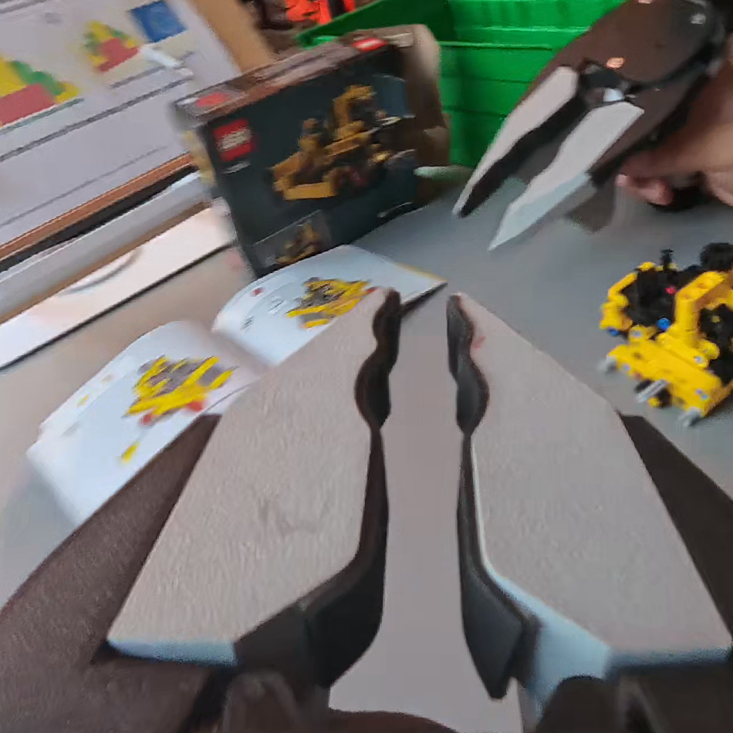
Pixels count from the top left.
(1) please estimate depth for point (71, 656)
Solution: approximately 6.7 cm
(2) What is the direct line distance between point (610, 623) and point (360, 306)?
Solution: approximately 7.5 cm
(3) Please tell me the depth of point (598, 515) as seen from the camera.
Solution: approximately 7.6 cm
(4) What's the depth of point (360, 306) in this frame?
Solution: approximately 12.3 cm
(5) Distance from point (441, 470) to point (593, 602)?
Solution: approximately 21.4 cm
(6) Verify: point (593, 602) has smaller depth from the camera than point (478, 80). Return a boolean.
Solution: true
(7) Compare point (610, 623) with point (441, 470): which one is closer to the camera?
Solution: point (610, 623)
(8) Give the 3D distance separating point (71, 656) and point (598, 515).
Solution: approximately 6.1 cm
